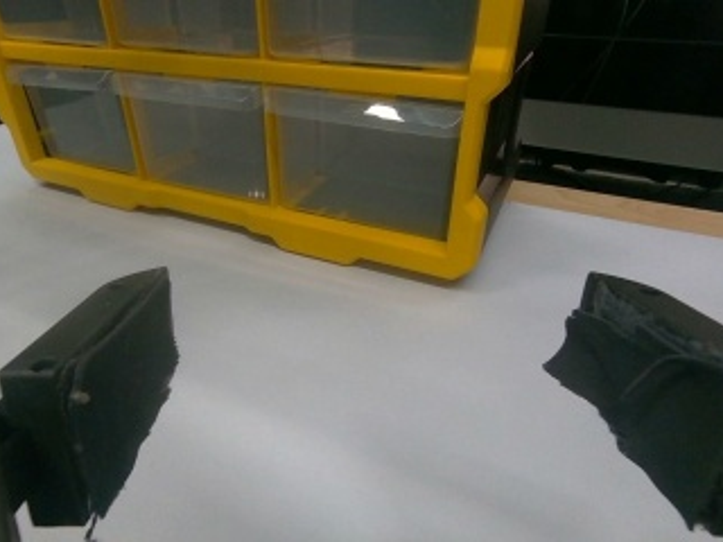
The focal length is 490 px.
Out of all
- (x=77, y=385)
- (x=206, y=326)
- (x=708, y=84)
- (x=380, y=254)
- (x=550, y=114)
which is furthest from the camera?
(x=550, y=114)

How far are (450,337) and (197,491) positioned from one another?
14.3cm

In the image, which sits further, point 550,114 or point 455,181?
point 550,114

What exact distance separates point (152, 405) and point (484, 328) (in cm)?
21.0

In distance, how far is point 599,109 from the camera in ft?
5.371

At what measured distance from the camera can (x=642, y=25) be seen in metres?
1.509

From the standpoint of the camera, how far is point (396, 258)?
0.298 meters

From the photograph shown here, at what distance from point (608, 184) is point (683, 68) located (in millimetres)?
392

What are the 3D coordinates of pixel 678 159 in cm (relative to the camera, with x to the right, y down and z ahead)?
(98.0, -34.7, 159.7)

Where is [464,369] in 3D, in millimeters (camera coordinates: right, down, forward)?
(49, 47, 242)

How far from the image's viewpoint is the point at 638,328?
7.6 cm

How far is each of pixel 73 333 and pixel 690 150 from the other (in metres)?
1.868

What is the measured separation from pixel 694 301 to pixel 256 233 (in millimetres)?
274

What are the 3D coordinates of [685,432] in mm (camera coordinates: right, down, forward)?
(43, 22, 69)

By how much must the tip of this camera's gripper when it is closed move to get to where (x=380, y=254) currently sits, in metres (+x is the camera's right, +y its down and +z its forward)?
(0.011, -0.017, 0.188)

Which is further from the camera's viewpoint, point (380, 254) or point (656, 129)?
point (656, 129)

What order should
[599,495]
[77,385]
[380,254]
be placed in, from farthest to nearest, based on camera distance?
[380,254], [599,495], [77,385]

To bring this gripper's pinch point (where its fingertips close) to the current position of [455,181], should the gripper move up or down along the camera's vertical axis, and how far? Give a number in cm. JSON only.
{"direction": "up", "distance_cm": 5.3}

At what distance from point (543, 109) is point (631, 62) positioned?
0.276m

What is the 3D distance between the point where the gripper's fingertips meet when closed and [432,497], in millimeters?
108

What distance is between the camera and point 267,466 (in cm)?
19.2

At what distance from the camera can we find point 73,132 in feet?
1.246

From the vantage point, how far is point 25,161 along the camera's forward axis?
0.402 meters

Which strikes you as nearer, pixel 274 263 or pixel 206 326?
pixel 206 326

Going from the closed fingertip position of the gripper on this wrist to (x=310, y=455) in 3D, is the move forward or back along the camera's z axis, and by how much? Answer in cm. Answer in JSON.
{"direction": "forward", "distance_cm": 8.4}

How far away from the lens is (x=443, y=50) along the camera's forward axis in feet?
0.792

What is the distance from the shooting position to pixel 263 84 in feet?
0.929
